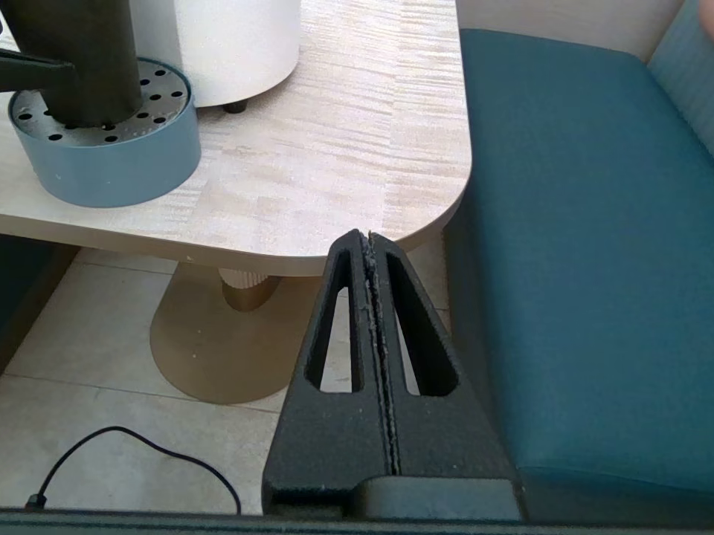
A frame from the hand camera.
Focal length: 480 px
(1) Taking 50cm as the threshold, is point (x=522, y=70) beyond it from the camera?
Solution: yep
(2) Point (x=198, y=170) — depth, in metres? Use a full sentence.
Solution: Point (x=198, y=170) has a depth from the camera of 0.348m.
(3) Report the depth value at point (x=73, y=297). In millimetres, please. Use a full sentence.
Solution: From the viewpoint of this photo, point (x=73, y=297) is 1105mm away.
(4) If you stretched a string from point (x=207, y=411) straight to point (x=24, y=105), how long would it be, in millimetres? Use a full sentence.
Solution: From point (x=207, y=411) to point (x=24, y=105) it is 775mm.
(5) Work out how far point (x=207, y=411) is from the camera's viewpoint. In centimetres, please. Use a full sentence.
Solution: Seen from the camera, point (x=207, y=411) lies at a depth of 95.9cm.
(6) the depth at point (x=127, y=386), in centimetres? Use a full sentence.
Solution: From where the picture was taken, point (x=127, y=386) is about 97.3cm away.
